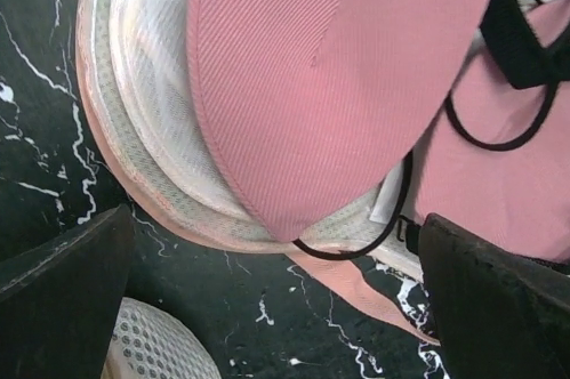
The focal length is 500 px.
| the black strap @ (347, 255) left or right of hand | Right |
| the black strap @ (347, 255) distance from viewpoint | 8.7 inches |
